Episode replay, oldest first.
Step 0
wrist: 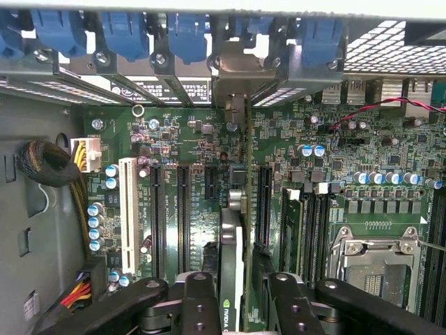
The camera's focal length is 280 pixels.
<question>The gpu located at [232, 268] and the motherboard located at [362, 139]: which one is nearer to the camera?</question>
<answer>gpu</answer>
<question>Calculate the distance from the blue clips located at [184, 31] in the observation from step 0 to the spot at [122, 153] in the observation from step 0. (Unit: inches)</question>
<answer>5.6</answer>
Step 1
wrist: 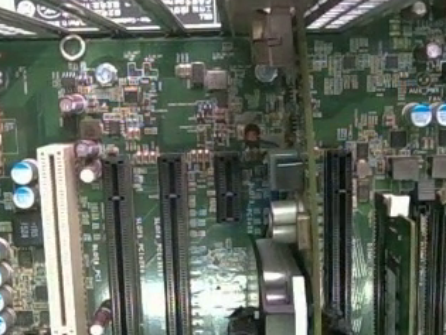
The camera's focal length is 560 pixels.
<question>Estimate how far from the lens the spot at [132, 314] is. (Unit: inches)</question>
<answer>8.6</answer>
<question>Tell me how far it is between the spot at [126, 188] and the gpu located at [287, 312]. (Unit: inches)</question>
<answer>4.0</answer>
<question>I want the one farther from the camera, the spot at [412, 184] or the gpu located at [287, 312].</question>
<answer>spot at [412, 184]</answer>
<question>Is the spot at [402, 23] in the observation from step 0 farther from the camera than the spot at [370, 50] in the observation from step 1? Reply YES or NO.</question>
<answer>NO.</answer>
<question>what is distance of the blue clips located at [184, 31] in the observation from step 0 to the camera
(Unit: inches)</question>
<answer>3.2</answer>
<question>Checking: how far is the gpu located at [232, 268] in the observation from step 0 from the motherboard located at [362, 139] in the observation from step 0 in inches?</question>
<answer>5.5</answer>
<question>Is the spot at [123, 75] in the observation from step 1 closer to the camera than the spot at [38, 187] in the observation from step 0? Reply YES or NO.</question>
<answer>NO.</answer>
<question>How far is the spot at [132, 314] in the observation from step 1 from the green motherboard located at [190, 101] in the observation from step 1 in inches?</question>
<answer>3.4</answer>
